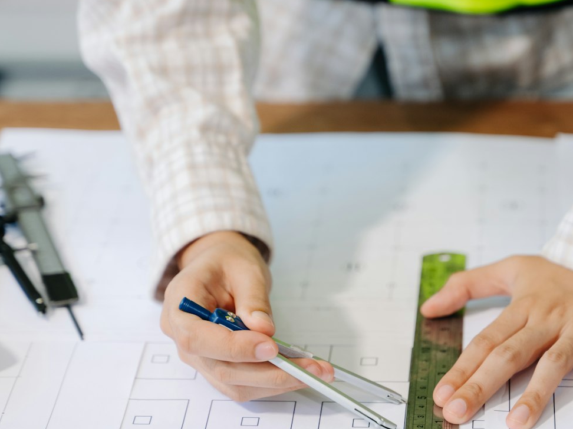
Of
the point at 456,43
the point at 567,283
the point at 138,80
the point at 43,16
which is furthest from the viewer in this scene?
the point at 43,16

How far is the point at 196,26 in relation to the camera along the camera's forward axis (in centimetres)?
99

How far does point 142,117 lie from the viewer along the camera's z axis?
97 centimetres

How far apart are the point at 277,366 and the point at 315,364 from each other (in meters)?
0.03

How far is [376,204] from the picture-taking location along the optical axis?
1.00 metres

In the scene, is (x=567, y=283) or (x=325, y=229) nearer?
(x=567, y=283)

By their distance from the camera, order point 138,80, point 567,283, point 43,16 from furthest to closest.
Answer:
point 43,16
point 138,80
point 567,283

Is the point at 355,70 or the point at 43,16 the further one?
the point at 43,16

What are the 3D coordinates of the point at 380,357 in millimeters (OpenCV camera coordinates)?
(74, 112, 792)

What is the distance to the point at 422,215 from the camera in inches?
38.5

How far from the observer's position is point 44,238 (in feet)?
3.19

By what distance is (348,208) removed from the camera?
1.00 m

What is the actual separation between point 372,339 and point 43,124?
1.82 feet

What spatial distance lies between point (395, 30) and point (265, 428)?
0.60 m

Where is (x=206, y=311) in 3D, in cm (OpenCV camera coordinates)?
(-6, 7, 76)

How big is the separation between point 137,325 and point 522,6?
1.74 feet

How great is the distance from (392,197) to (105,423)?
392mm

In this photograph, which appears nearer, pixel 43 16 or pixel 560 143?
pixel 560 143

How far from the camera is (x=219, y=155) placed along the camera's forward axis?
3.02 feet

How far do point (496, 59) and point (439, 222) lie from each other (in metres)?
0.31

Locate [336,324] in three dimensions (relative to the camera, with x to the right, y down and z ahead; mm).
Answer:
(41, 91, 840)

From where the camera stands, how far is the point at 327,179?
3.46ft

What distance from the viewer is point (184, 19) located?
38.5 inches
